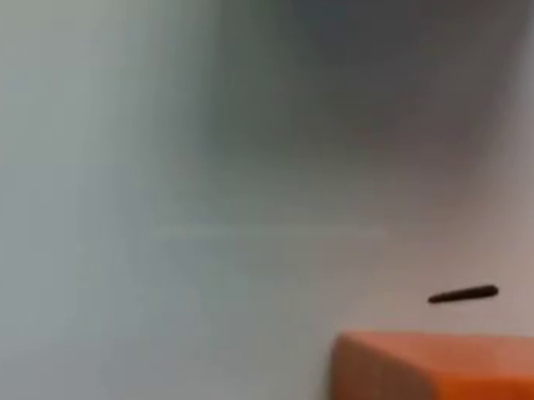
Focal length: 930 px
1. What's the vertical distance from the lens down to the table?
0.130 m
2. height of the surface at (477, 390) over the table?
0.046 m
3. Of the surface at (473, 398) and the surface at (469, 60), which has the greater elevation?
The surface at (473, 398)
